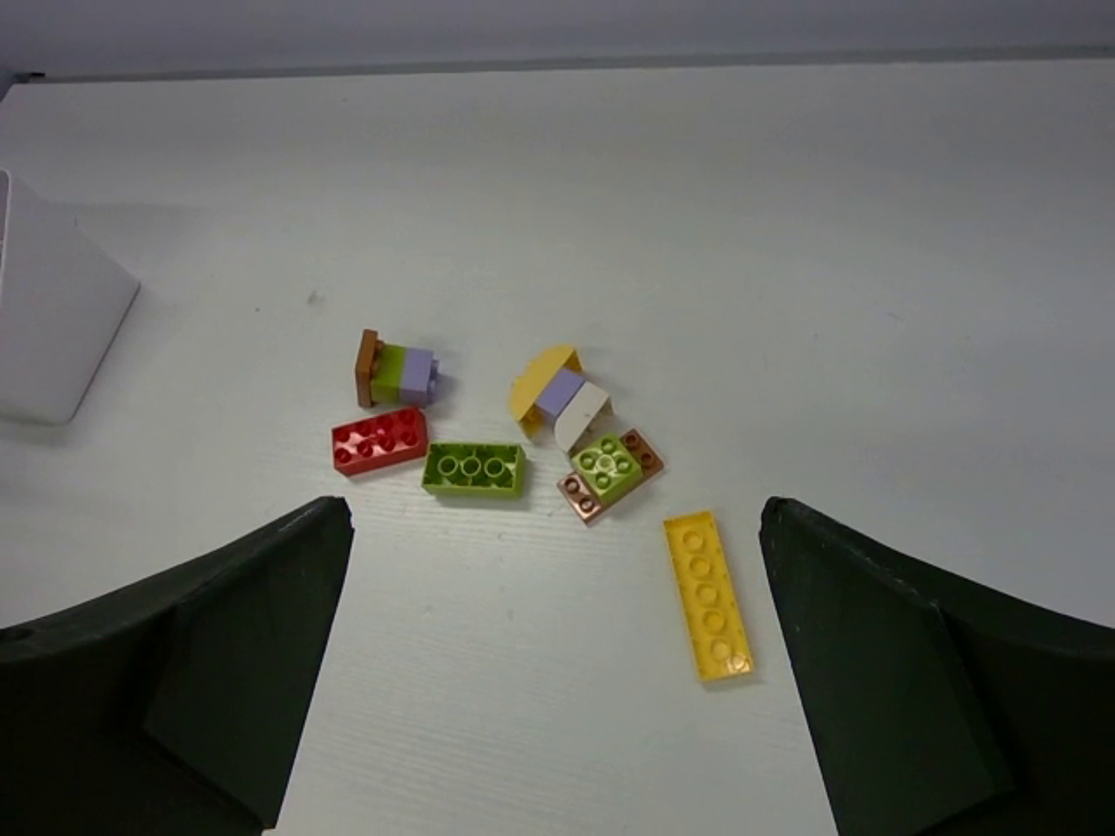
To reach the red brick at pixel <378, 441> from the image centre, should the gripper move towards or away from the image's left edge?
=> towards
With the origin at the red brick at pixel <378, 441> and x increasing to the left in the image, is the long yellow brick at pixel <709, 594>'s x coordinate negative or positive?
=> negative
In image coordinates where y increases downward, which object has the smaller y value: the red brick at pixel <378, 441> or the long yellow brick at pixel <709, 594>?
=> the red brick
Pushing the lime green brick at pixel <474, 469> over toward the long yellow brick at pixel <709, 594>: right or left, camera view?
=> right
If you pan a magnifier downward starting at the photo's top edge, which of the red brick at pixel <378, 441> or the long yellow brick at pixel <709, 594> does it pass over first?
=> the red brick
